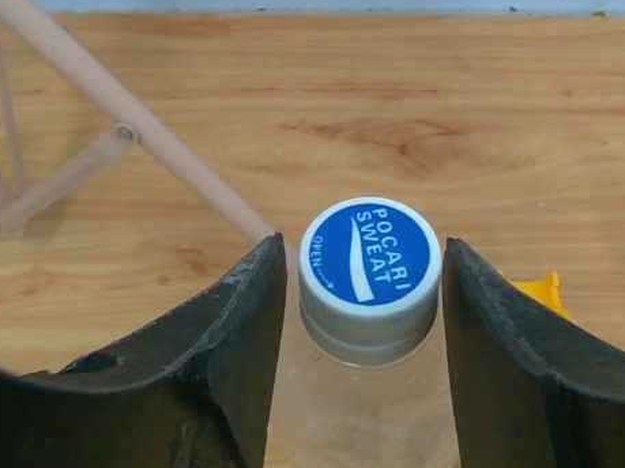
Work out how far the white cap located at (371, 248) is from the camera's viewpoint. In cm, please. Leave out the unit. 11.7
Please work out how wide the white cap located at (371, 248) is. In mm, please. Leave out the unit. 27
